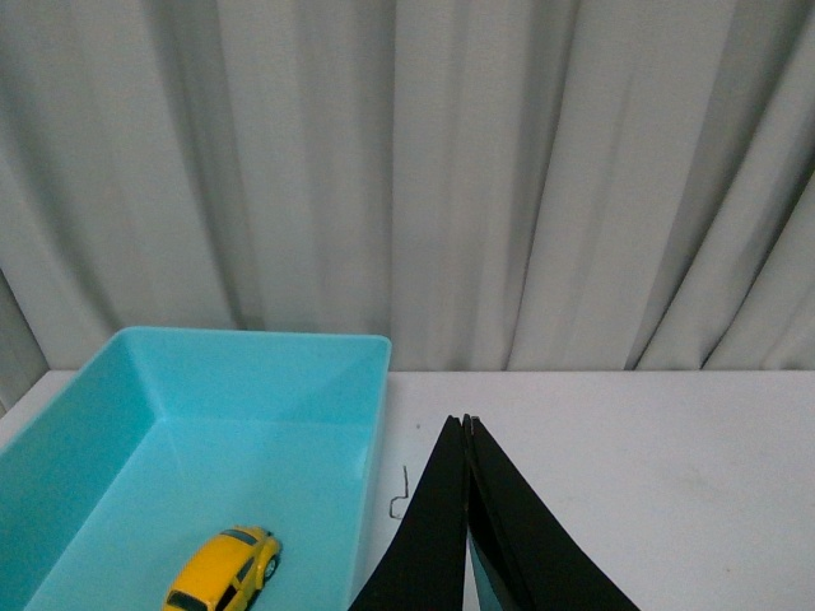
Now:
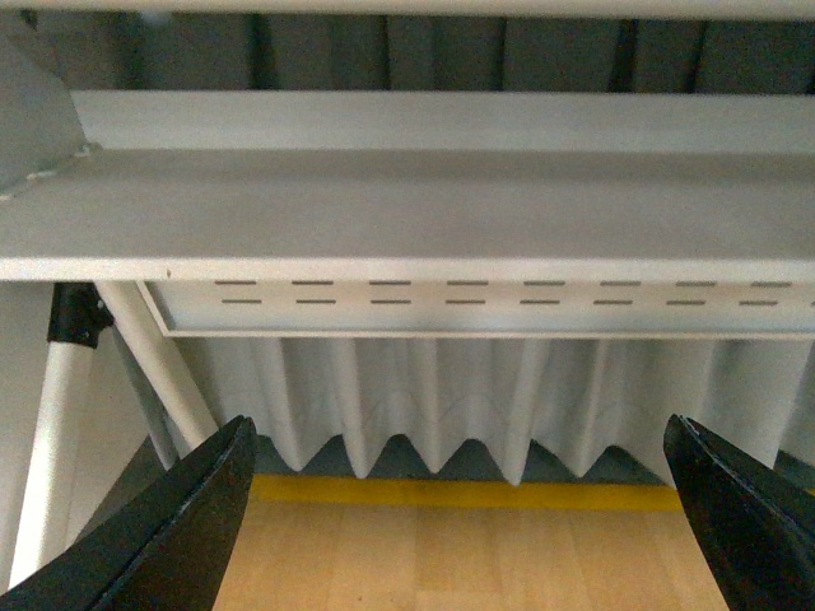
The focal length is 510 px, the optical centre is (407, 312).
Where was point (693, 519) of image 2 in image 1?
on the gripper
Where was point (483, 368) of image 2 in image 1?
hidden
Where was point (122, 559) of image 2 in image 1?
on the gripper
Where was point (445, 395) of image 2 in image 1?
hidden
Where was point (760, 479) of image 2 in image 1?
on the gripper
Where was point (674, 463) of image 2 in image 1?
on the gripper
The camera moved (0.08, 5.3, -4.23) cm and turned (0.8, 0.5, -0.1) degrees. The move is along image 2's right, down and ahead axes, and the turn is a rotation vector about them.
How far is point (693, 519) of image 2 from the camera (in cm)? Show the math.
Match in image 1: it moves with the camera, so can't triangulate
Depth ≈ 9.0 cm
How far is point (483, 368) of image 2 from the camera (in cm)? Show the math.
Match in image 1: hidden, so can't triangulate
Depth ≈ 74.6 cm
